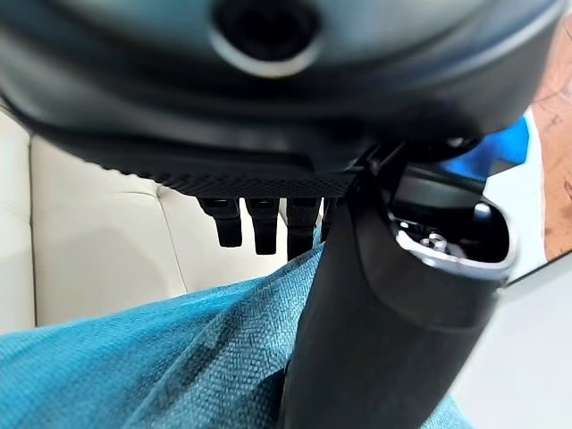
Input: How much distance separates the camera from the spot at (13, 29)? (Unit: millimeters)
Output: 39 millimeters
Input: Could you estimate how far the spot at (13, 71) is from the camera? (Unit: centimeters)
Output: 4.4 centimeters
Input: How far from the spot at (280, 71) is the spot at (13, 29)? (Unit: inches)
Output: 1.6 inches
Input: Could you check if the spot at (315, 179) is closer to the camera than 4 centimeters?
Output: No
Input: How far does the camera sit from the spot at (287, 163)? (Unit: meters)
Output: 0.061 meters
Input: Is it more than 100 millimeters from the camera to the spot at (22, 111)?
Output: No
